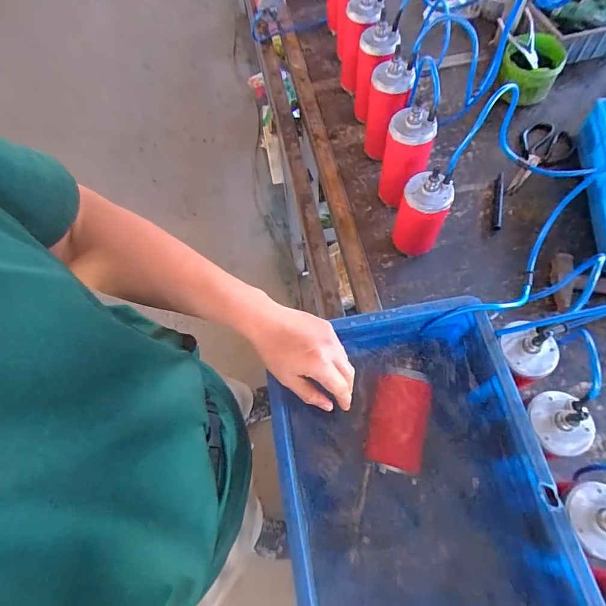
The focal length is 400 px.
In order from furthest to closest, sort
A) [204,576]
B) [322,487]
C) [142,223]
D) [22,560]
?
[322,487], [142,223], [204,576], [22,560]

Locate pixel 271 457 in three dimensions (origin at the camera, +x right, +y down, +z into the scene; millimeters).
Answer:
(-104, 511, 1308)

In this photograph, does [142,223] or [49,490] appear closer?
[49,490]

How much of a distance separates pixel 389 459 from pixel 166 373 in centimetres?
31.0

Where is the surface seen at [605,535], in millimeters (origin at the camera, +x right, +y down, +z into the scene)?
(312, 240, 409)

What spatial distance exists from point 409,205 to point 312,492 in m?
0.431

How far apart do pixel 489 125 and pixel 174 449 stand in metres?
0.876

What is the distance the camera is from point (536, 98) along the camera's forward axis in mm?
826

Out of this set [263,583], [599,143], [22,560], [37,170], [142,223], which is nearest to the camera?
[22,560]

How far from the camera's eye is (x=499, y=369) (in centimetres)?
49.6

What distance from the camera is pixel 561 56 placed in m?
0.820

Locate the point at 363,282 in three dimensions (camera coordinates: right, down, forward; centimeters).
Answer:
(10.8, -3.6, 70.8)

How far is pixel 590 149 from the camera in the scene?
2.465 ft

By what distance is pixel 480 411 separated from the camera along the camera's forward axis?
0.522 meters

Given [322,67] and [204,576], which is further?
[322,67]

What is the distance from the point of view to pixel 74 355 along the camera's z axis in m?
0.263

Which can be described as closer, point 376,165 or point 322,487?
point 322,487

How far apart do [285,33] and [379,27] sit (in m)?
0.412

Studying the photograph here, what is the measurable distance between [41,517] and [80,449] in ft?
0.144

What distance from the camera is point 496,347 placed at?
19.86 inches

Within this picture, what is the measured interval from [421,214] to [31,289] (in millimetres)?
526

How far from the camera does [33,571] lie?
20.6cm

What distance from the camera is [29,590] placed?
20.3 cm
